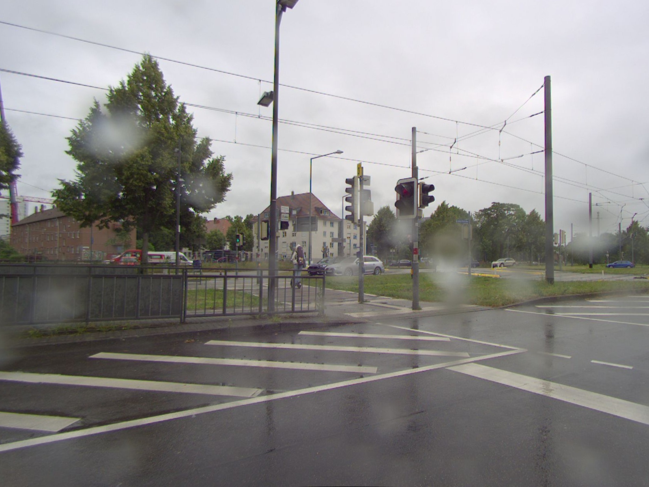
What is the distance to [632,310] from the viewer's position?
907 centimetres

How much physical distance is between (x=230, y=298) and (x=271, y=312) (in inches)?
166

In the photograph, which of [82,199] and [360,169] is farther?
[82,199]

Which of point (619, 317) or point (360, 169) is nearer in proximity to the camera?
point (619, 317)

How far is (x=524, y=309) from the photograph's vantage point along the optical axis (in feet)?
31.1

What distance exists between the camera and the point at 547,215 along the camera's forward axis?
53.1 feet

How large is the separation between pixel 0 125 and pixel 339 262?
21.8 m

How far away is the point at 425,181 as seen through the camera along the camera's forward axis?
32.2 ft

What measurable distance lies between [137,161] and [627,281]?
25.5 m

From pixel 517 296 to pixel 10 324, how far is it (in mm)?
11038

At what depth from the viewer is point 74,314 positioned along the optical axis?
21.3 feet

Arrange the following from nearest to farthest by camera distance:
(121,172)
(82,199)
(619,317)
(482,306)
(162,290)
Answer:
(162,290)
(619,317)
(482,306)
(121,172)
(82,199)

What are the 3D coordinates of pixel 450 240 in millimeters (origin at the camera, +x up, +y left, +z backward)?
(663, -24433, -75580)

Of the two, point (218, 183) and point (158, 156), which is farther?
point (218, 183)

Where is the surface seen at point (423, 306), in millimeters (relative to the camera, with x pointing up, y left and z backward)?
(-1518, -2490, -9844)

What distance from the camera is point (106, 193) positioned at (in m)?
26.6

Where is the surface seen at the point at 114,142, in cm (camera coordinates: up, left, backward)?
(625, 1351, -2681)

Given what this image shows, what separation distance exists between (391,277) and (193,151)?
57.8 ft

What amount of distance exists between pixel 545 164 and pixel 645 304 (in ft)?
25.9

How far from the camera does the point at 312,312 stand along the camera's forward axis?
868 centimetres

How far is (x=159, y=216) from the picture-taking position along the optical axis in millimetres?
32300

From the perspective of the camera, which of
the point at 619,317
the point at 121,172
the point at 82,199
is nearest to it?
the point at 619,317

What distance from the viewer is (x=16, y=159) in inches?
1045
